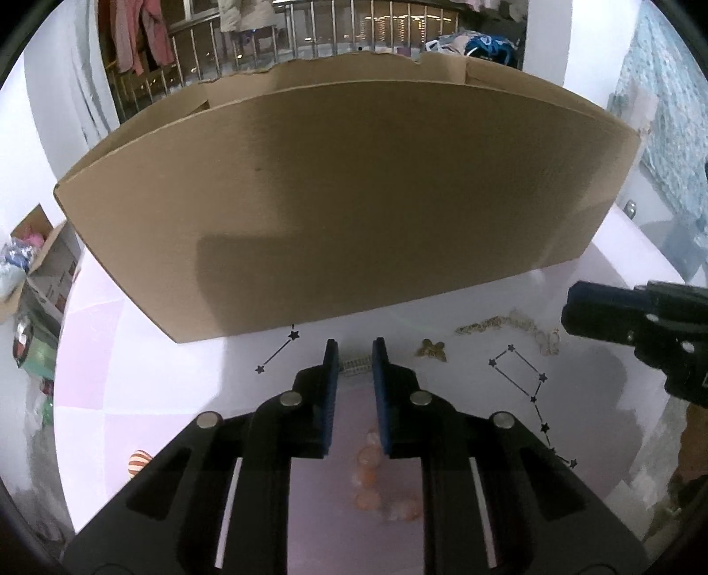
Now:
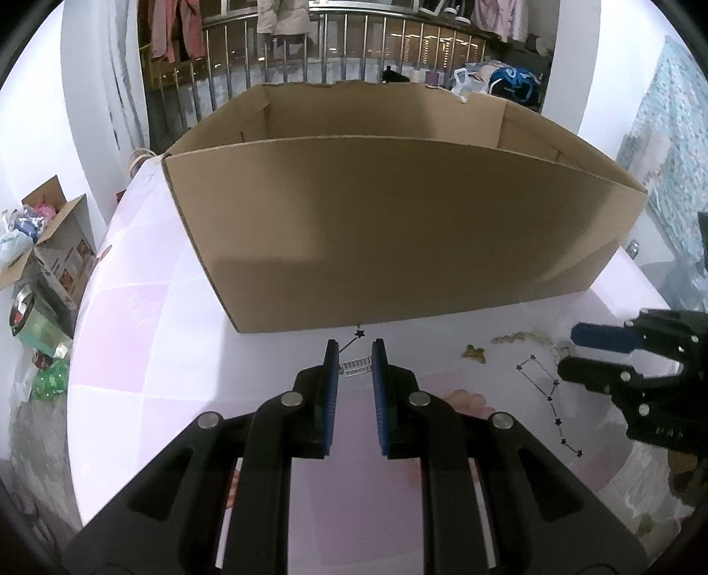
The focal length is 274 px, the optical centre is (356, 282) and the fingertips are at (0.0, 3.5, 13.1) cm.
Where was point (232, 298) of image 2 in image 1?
[159, 305]
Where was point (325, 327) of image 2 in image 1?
[267, 328]
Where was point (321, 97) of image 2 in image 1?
[260, 83]
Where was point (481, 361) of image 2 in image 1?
[440, 359]
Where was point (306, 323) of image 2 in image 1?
[247, 326]
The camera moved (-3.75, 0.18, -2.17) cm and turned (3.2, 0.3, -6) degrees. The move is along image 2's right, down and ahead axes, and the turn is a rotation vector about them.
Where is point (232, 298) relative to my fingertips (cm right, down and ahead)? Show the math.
Match in image 1: (159, 305)
Lens distortion: too large to triangulate
Depth: about 12.7 cm
Right of the camera: about -6.2 cm
Down from the camera: about 0.8 cm
Offset = (right, down, depth) - fingertips = (-6.2, 0.8, 12.7) - (0.0, 3.5, 13.1) = (-6.2, -2.7, -0.4) cm
Between the fingers? no
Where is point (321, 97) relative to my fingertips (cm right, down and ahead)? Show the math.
Match in image 1: (260, 83)
Lens distortion: too large to triangulate
Depth: about 23.3 cm
Right of the camera: about -3.7 cm
Down from the camera: about -19.0 cm
Offset = (right, down, depth) - fingertips = (-3.7, -19.0, 23.3) - (0.0, 3.5, 13.1) = (-3.7, -22.5, 10.2) cm
Between the fingers? no
